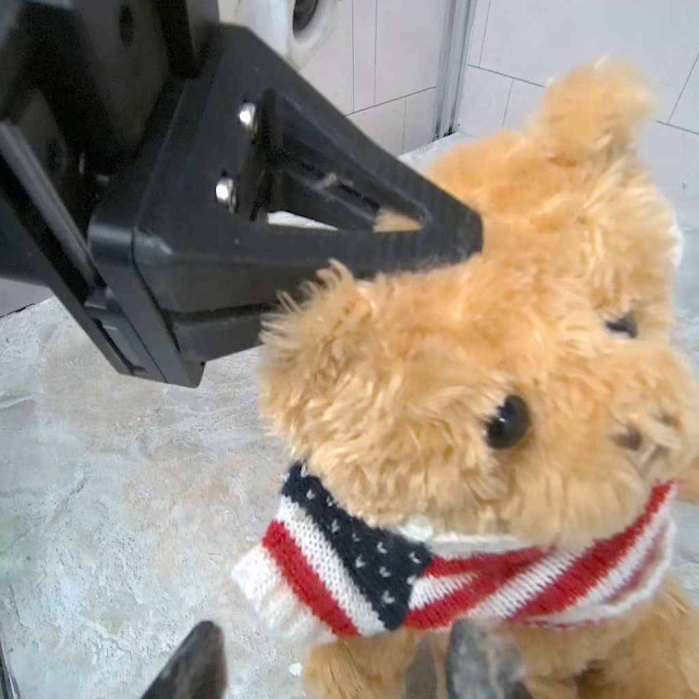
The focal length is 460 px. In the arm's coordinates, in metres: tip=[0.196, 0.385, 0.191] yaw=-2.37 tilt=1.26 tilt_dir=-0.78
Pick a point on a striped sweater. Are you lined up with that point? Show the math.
Striped sweater: pixel (404, 575)
Where the gripper would land if it went straight down: below the image
Error right in the image: about 0.023 m
Error up in the image: about 0.025 m
Image right, in the arm's axes = (cos(yaw), sin(yaw)) = (cos(-2.37), sin(-2.37)) = (-0.717, -0.697)
Image up, in the arm's axes = (-sin(yaw), cos(yaw)) = (0.697, -0.717)
Move = error right * image right + error up * image up = 0.023 * (-0.717, -0.697) + 0.025 * (0.697, -0.717) = (0.001, -0.034) m
Target = tip + move = (0.196, 0.385) + (0.001, -0.034) = (0.197, 0.351) m
Length of the move = sqrt(0.001^2 + (-0.034)^2) = 0.034 m
Lined up (within 0.02 m)? 0.034 >= 0.02, so no
